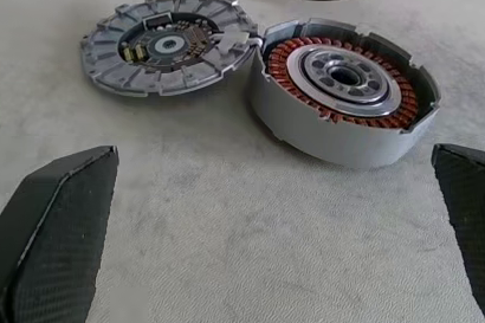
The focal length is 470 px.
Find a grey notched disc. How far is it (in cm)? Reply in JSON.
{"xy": [174, 45], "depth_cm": 24.5}
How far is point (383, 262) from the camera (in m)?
0.176
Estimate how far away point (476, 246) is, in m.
0.087
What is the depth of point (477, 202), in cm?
8.7
